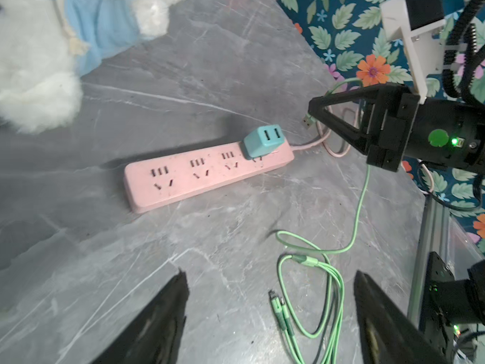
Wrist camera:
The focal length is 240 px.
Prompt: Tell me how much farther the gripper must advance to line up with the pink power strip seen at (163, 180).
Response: 5.8 in

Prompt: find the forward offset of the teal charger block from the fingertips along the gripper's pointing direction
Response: 8.0 in

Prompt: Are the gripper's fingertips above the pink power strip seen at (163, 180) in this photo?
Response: No

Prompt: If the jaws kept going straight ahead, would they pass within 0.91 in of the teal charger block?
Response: No

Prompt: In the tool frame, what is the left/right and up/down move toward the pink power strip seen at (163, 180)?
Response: Left: 4.6 in; down: 2.0 in

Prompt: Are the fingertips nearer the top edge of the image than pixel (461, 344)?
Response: Yes

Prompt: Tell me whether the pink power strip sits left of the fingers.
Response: Yes

